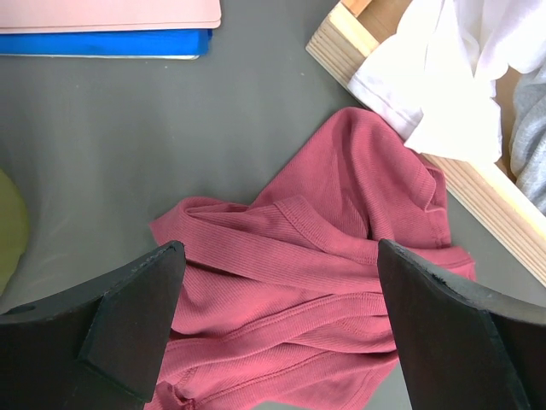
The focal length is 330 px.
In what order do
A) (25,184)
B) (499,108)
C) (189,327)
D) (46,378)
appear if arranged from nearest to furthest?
(46,378), (189,327), (25,184), (499,108)

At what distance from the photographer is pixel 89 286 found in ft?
0.307

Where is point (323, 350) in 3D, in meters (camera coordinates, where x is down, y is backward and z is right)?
(0.106, -0.242, 0.034)

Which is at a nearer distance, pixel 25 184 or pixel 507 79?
pixel 25 184

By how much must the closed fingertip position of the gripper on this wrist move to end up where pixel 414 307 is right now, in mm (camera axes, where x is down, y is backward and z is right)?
(14, 42, 44)

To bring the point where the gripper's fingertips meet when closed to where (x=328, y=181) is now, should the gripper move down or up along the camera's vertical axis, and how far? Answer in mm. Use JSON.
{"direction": "up", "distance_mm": 39}

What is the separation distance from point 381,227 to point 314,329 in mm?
94

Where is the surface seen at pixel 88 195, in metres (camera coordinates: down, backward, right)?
(-0.008, -0.242, -0.139)

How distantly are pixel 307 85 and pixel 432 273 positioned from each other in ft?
0.728

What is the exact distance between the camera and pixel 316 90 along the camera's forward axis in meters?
0.287

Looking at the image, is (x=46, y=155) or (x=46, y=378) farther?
(x=46, y=155)

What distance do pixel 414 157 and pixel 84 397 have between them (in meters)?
0.253

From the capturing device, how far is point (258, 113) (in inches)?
10.80

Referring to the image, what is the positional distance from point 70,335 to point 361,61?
0.249 m

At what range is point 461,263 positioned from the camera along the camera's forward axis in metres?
0.292

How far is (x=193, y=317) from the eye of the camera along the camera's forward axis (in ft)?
0.686

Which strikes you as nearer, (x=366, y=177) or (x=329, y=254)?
(x=329, y=254)

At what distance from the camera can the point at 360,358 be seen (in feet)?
0.835

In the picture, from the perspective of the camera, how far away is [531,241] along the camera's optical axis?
0.975 feet

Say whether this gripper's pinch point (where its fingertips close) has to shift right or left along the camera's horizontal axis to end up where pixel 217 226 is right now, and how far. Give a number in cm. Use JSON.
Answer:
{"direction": "left", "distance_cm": 3.9}

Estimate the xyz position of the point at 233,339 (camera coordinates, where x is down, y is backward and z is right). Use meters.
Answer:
(0.090, -0.224, -0.030)

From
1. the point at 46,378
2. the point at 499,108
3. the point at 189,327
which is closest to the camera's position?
the point at 46,378

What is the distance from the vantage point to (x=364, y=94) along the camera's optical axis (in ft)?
0.866

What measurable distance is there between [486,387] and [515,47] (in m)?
0.208

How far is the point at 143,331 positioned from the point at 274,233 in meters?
0.129

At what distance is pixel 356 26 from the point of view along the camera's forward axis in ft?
0.782

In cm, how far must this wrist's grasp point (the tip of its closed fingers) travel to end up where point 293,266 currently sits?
7.5
